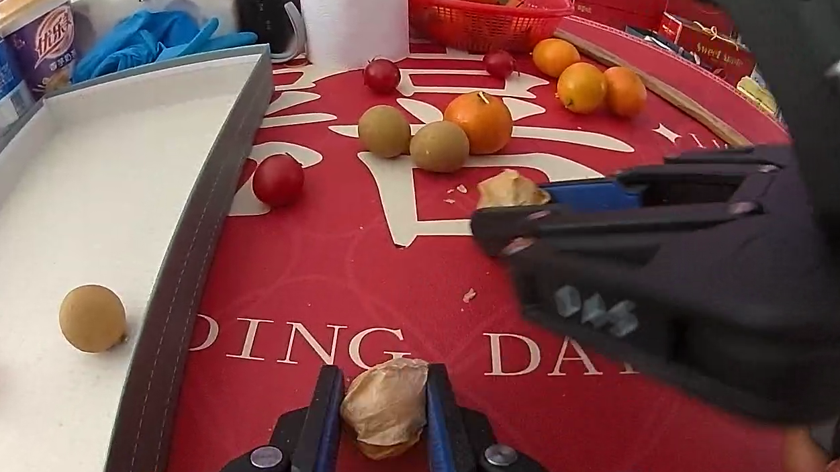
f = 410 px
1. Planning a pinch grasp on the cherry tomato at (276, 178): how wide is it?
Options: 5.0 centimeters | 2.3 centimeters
2.3 centimeters
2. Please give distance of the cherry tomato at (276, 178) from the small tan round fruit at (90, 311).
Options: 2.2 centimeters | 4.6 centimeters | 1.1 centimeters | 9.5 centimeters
9.5 centimeters
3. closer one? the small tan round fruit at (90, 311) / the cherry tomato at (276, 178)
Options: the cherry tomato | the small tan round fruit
the small tan round fruit
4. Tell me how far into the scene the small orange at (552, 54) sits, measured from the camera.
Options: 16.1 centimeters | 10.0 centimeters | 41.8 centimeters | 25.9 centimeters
25.9 centimeters
